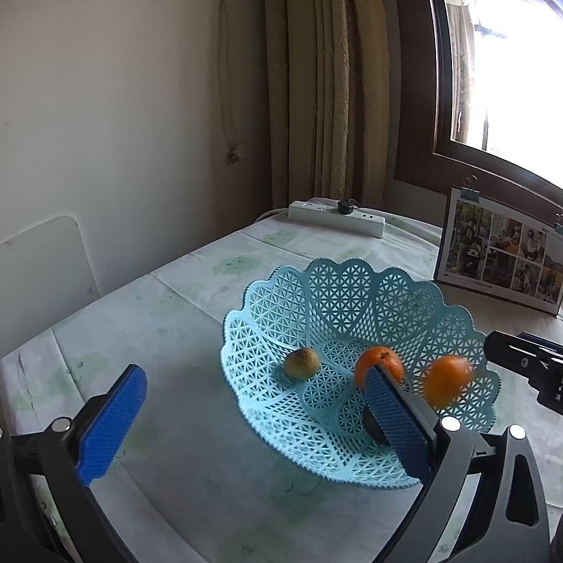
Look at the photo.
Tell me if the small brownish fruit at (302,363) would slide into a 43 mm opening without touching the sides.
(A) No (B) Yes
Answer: (B)
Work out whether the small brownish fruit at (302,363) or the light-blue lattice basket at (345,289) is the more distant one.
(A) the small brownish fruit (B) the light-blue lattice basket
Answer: (B)
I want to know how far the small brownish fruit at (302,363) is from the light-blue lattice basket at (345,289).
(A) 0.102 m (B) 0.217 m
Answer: (A)
